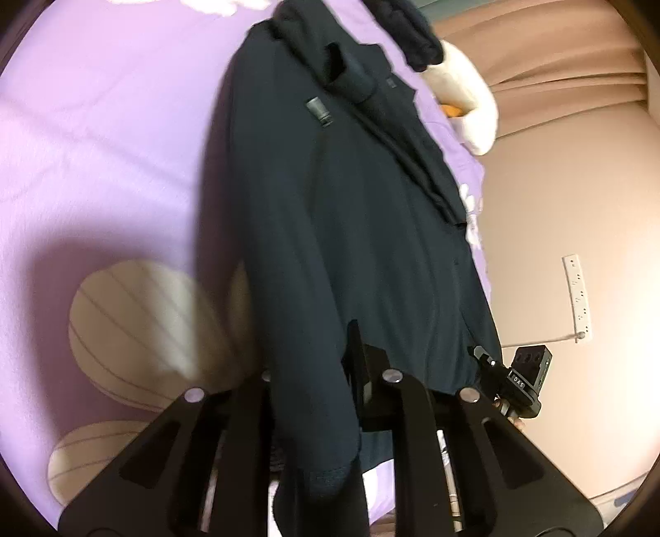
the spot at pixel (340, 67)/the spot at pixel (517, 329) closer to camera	spot at pixel (340, 67)
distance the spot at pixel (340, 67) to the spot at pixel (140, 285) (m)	0.279
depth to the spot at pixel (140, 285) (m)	0.081
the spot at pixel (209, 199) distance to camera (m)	0.115
